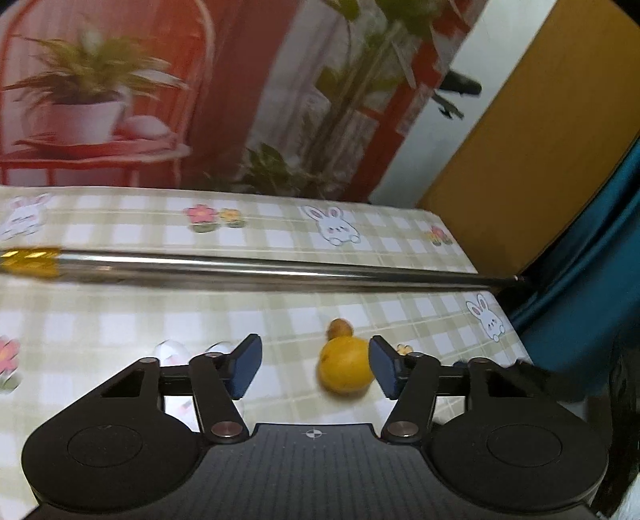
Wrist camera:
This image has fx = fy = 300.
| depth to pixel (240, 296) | 29.2cm |
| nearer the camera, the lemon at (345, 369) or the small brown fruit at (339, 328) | the lemon |
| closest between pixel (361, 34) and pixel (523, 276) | pixel (361, 34) |
